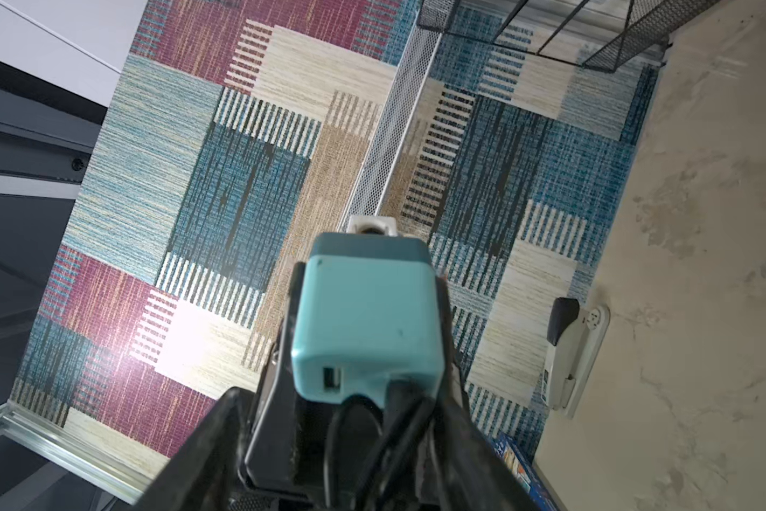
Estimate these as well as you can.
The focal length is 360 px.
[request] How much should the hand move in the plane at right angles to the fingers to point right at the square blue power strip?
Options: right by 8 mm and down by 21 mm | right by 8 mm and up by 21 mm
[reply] right by 8 mm and up by 21 mm
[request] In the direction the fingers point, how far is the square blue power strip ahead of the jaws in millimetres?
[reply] 7 mm
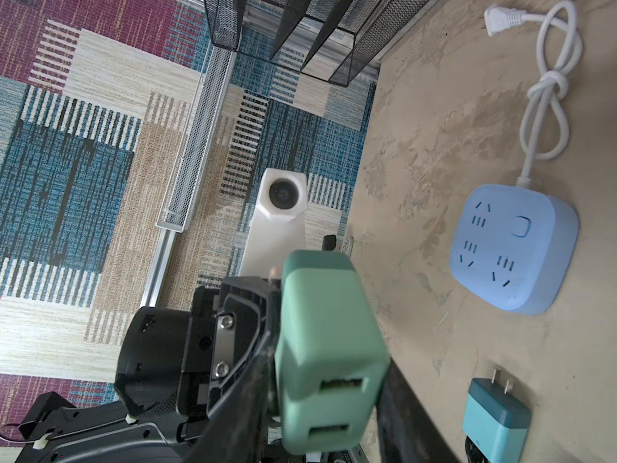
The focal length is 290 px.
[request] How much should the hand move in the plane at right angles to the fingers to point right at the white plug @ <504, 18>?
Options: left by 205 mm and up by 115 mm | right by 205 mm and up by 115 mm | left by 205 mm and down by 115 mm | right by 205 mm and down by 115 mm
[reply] right by 205 mm and up by 115 mm
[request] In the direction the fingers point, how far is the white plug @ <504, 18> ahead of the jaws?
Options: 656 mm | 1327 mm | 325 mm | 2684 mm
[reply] 325 mm
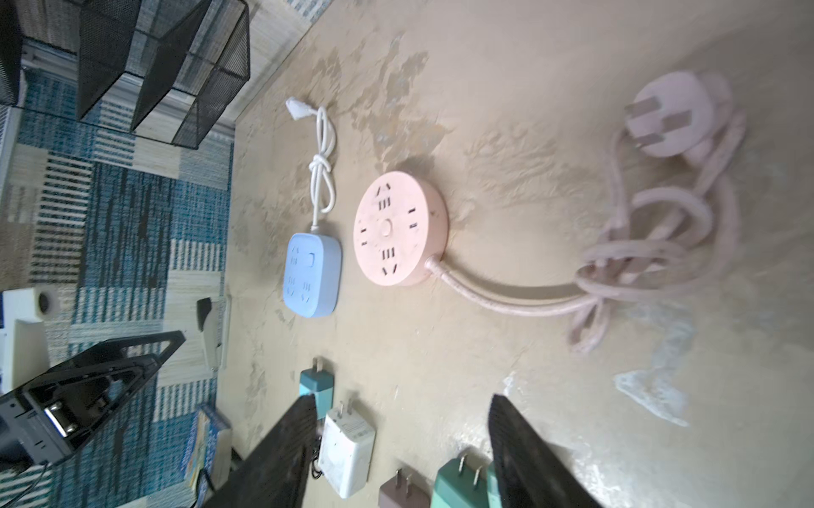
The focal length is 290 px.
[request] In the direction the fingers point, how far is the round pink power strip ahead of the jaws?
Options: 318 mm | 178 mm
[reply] 178 mm
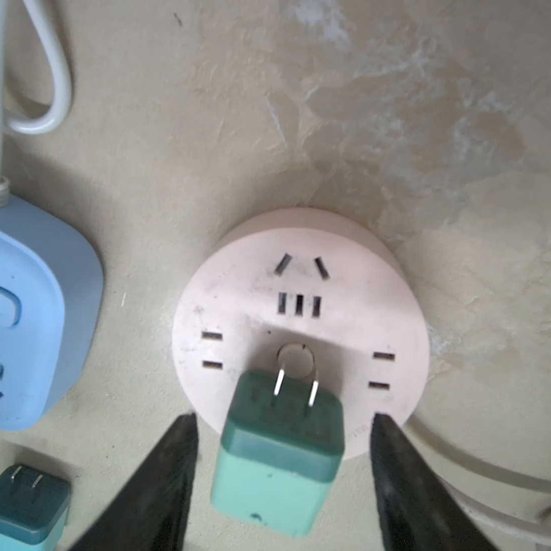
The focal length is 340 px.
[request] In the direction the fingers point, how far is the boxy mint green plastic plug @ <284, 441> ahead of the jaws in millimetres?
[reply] 12 mm
